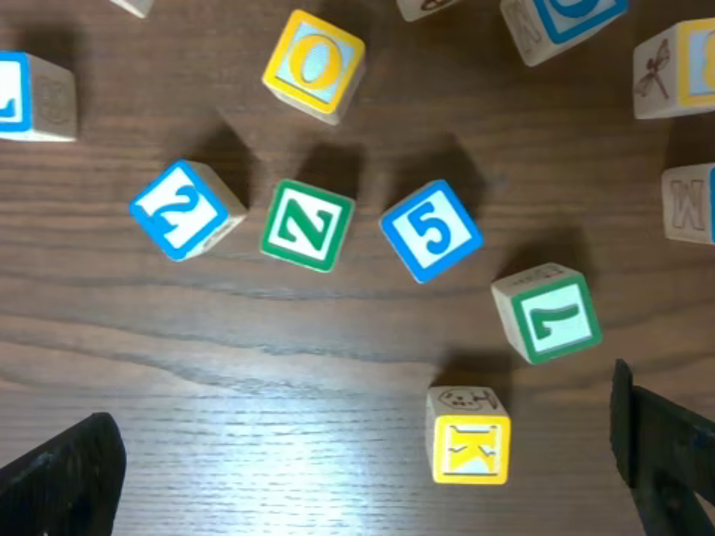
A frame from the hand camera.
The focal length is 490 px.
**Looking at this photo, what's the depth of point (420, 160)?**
211 mm

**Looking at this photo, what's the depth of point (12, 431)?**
234 mm

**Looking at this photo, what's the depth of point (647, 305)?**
218 mm

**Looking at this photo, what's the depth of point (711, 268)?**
215 mm

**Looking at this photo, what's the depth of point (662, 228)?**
213 mm

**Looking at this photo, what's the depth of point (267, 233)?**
187 mm

